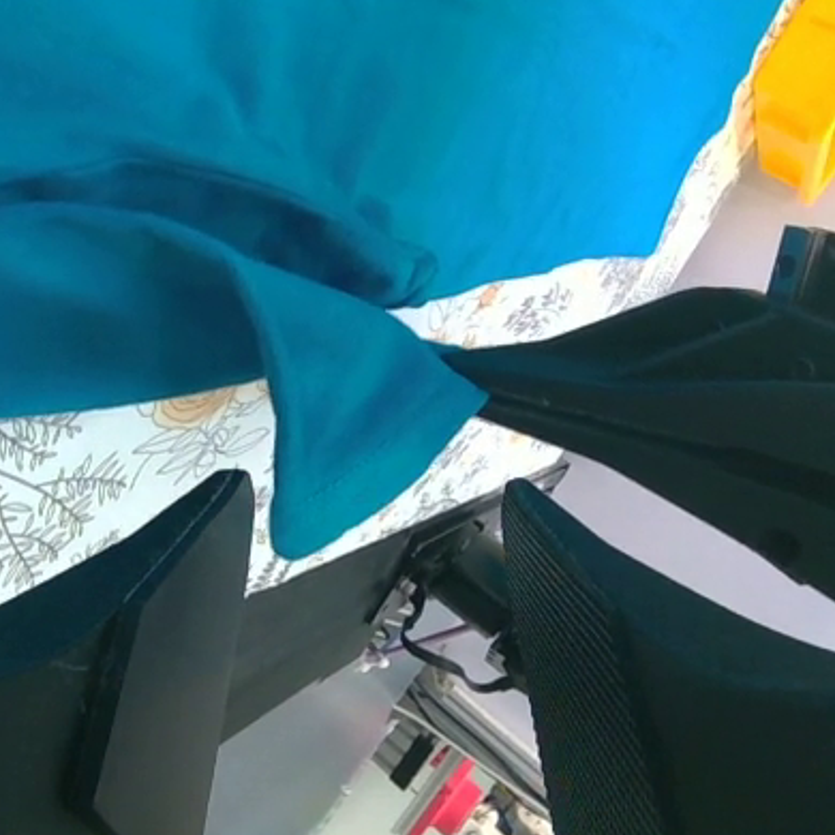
(1) How far are the gripper fingertips from the fabric at (35, 116)? In inches, please. A rough figure will do. Say it as you would aloud.
Solution: three inches
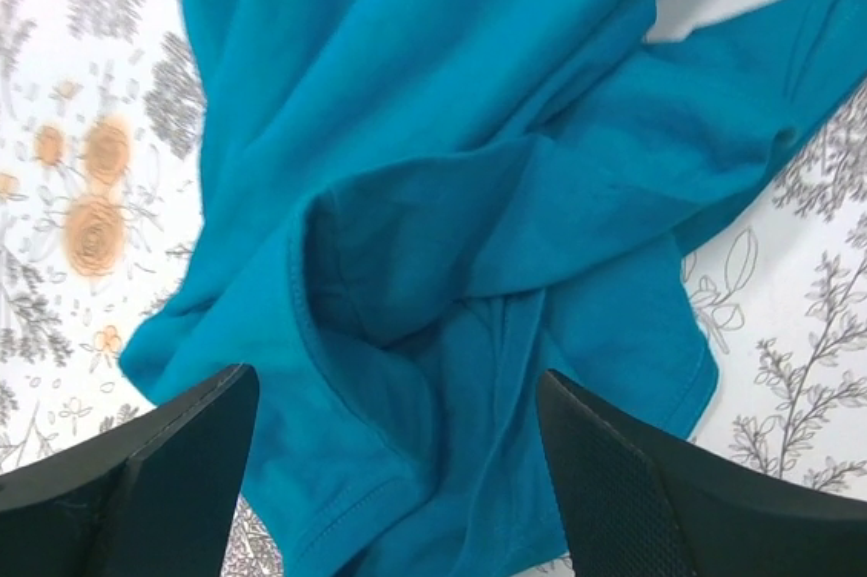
(2) How far are the gripper fingertips from the fabric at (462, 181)? In inches, please. A rough figure will do. Say it as you would aloud.
Solution: two inches
